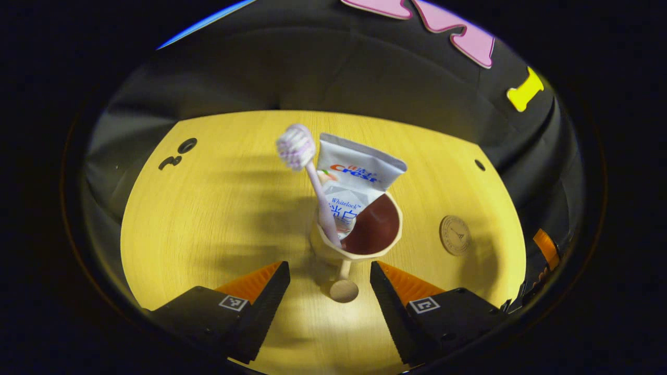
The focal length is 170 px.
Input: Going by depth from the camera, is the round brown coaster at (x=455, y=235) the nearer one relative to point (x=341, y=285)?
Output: nope
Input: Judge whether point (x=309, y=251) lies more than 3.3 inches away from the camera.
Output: yep
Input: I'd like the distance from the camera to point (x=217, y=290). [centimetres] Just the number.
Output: 7.4
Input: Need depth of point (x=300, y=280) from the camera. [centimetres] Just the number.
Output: 18.5
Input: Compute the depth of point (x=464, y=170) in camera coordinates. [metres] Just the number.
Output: 0.381
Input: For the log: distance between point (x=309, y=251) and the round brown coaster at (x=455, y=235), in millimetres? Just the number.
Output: 272
